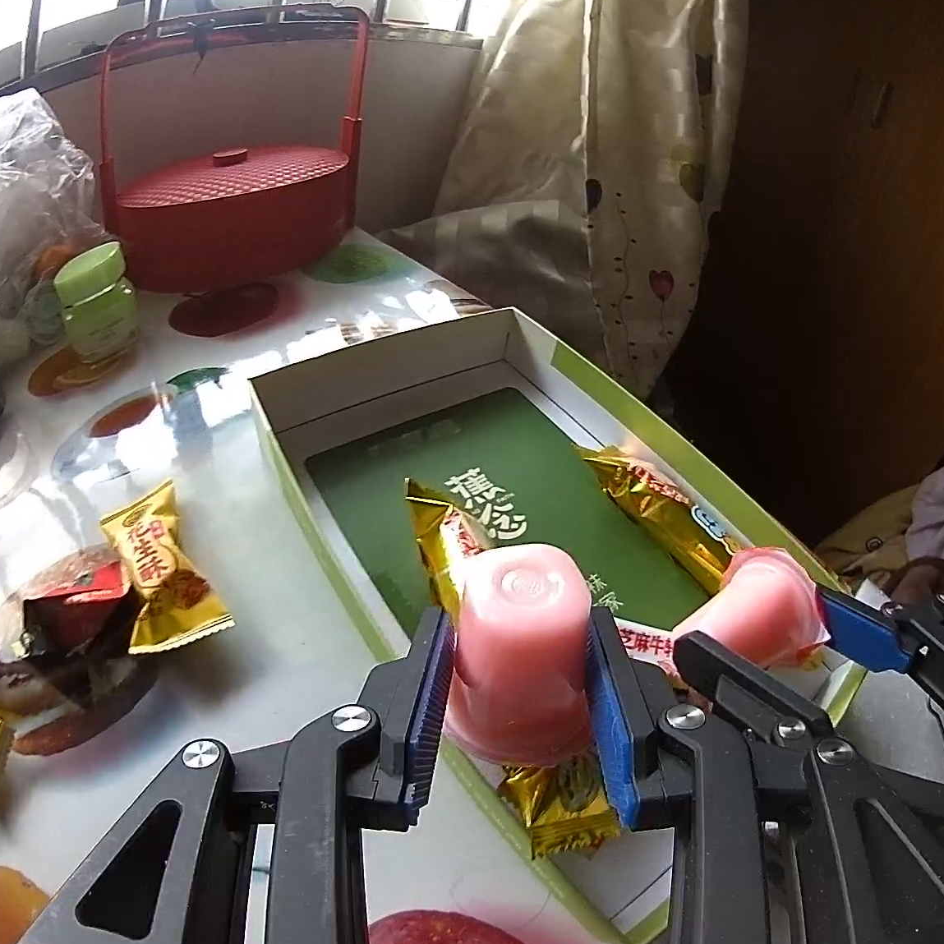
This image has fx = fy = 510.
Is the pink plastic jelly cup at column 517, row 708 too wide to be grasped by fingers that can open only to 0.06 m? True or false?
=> False.
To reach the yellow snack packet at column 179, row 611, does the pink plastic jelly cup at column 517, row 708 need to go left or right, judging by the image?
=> Left.
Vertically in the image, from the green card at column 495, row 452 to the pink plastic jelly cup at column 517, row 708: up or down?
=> Down.
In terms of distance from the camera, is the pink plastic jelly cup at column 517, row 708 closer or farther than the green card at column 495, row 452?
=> Closer.
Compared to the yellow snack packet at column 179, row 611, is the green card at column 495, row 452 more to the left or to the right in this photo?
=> Right.
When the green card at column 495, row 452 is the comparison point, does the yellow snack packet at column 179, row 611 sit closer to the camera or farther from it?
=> Closer.
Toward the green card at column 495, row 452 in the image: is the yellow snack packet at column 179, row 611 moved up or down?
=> Up.
